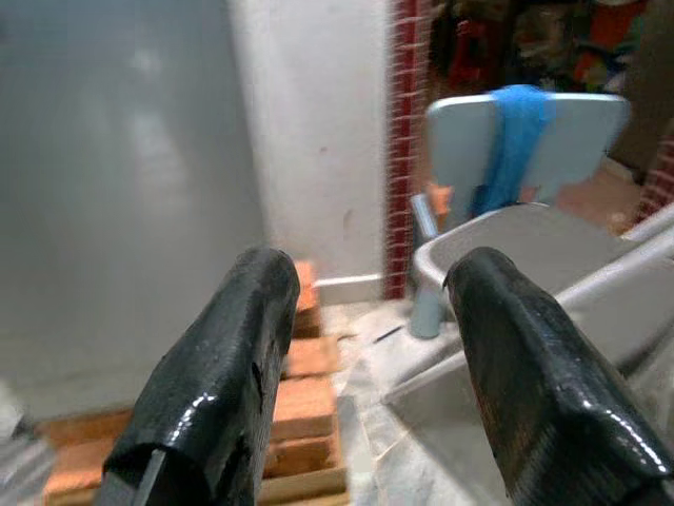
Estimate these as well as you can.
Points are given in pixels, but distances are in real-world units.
distance from the spot at (407,472) to the spot at (424,433):
3.8 inches
far object the spot at (312,395) vs the spot at (424,433):
the spot at (424,433)
the spot at (447,237) depth:
32.8 inches
